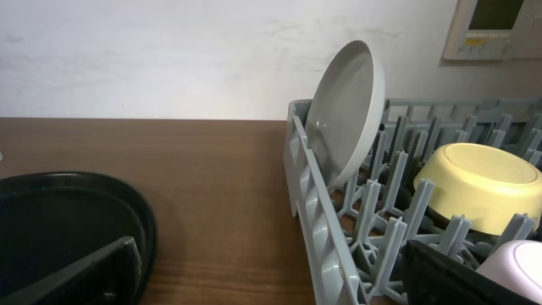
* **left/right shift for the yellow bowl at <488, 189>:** 20.4 centimetres right
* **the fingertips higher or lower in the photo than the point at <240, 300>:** higher
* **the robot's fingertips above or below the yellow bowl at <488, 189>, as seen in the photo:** below
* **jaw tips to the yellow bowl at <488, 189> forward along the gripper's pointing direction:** 14.6 centimetres
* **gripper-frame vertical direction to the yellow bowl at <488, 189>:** down
